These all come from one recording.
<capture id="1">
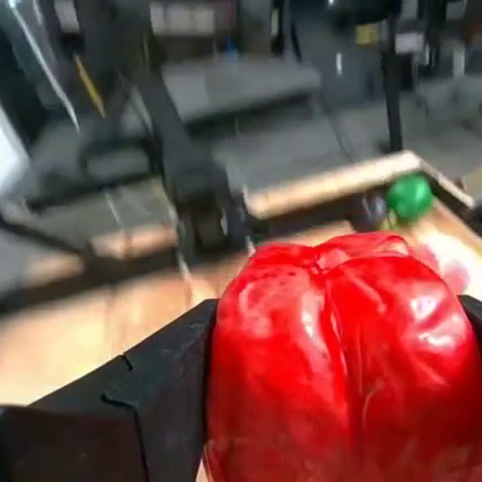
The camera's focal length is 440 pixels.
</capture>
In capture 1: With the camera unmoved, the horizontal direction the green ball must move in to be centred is left.
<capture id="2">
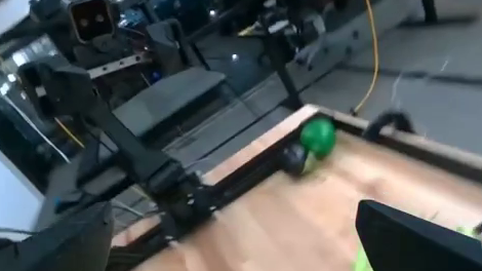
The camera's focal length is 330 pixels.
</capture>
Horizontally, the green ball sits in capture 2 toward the right.
